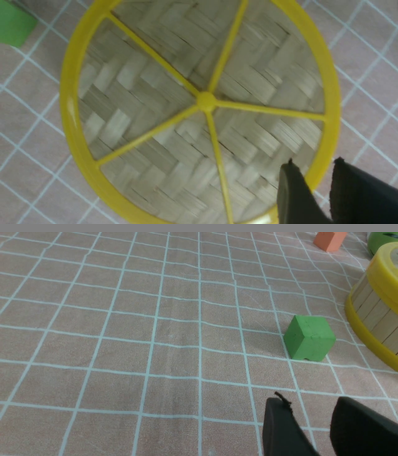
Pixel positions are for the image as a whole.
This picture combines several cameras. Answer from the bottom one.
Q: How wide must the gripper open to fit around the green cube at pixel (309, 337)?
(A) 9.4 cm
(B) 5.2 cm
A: B
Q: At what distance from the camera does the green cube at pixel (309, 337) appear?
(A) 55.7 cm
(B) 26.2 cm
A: B
